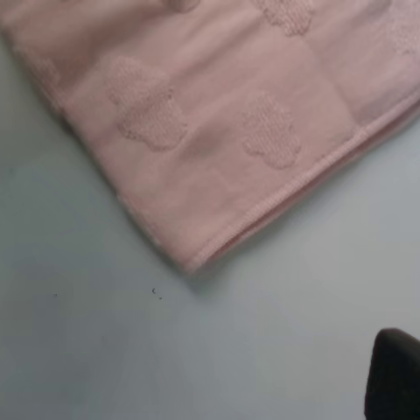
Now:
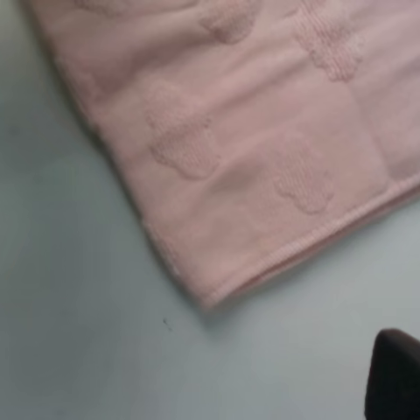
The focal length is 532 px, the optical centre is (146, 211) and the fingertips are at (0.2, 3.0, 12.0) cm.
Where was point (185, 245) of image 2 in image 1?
[162, 215]
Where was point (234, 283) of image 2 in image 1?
[214, 246]
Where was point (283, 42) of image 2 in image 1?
[236, 4]
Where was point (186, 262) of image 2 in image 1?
[165, 232]
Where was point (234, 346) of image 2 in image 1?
[223, 305]
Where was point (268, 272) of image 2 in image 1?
[247, 230]
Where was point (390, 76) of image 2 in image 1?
[345, 24]
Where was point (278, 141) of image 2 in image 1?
[242, 102]
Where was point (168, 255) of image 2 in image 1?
[147, 226]
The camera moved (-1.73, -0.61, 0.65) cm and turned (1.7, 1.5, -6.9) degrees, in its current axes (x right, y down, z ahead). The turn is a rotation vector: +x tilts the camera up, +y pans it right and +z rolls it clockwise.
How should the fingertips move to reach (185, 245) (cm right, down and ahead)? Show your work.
Same point in image 1: (162, 215)
Lens distortion: small
With the camera's turn undone = (162, 215) rotated by (-1.7, -1.5, 6.9) degrees = (147, 232)
Disparity in x = 147 - 185 = -38 px
Pixels from centre = 147 - 146 = 1 px
Depth = (focal length · move right - pixels from centre · move ahead) / disparity = (532 · (-1.73) - 1 · 0.65) / (-38) = (-920.36 - 0.65) / (-38) = -921.01 / (-38) = 24.2 cm
Right of the camera = (x - centre x) · depth / focal length = (185 - 146) · 24.2 / 532 = 1.8 cm
Down from the camera = (y - centre y) · depth / focal length = (245 - 211) · 24.2 / 532 = 1.5 cm
From the fingertips = (right, down, depth) - fingertips = (1.8, 1.5, 24.2) - (0.2, 3.0, 12.0) = (1.6, -1.5, 12.2) cm
Would the fingertips close on that exact spot? no
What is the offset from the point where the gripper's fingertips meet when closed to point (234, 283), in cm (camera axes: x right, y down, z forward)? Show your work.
Same point in image 1: (214, 246)
Lens distortion: small
With the camera's turn undone = (214, 246) rotated by (-1.7, -1.5, 6.9) degrees = (194, 269)
Disparity in x = 194 - 234 = -40 px
Pixels from centre = 194 - 146 = 48 px
Depth = (focal length · move right - pixels from centre · move ahead) / disparity = (532 · (-1.73) - 48 · 0.65) / (-40) = (-920.36 - 31.2) / (-40) = -951.56 / (-40) = 23.8 cm
Right of the camera = (x - centre x) · depth / focal length = (234 - 146) · 23.8 / 532 = 3.9 cm
Down from the camera = (y - centre y) · depth / focal length = (283 - 211) · 23.8 / 532 = 3.2 cm
From the fingertips = (right, down, depth) - fingertips = (3.9, 3.2, 23.8) - (0.2, 3.0, 12.0) = (3.7, 0.2, 11.8) cm
Would the fingertips close on that exact spot? no
